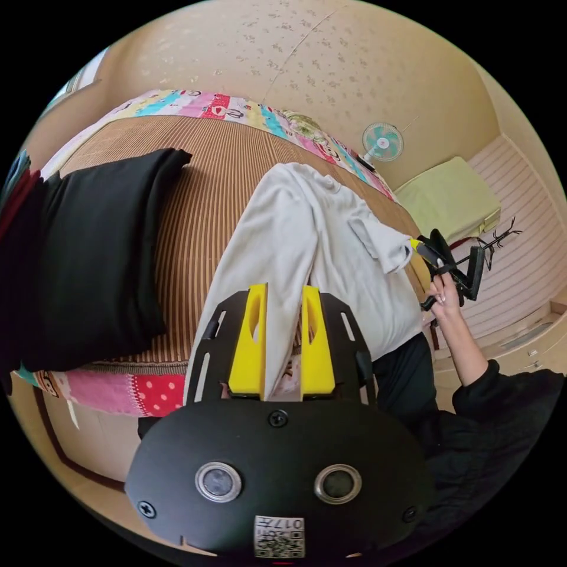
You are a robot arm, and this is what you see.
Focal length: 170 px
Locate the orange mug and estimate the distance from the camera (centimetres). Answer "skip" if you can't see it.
skip
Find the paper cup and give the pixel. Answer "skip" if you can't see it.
skip
